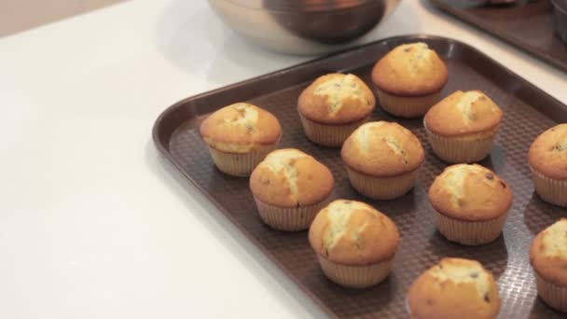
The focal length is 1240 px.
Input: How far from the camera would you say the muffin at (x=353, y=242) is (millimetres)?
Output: 973
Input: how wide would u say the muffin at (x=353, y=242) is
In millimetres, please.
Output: 73
